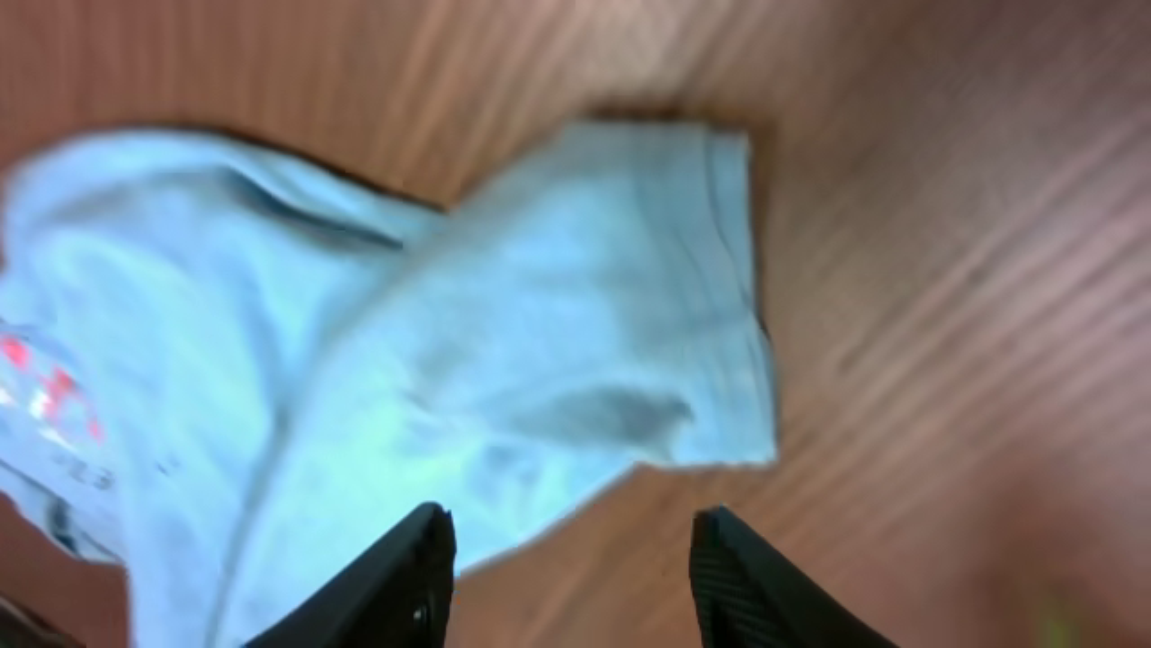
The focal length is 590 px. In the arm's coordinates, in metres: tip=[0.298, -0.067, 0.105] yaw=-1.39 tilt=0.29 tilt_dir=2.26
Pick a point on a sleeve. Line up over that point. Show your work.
Sleeve: pixel (594, 324)
Spot straight below the gripper: (662, 248)
Gap right in the image ≈ -0.021 m
Gap up in the image ≈ -0.030 m
Image right, in the arm's axes = (cos(yaw), sin(yaw)) = (cos(-1.39), sin(-1.39)) = (0.180, -0.984)
Image up, in the arm's axes = (-sin(yaw), cos(yaw)) = (0.984, 0.180)
Move = gap right * image right + gap up * image up = -0.021 * (0.180, -0.984) + (-0.030) * (0.984, 0.180) = (-0.033, 0.015) m
Goal = tip + move = (0.298, -0.067) + (-0.033, 0.015) = (0.265, -0.052) m
Length of the move = sqrt((-0.033)^2 + 0.015^2) = 0.036 m
Lined up before the move (within 0.02 m)? 0.036 >= 0.02, so no
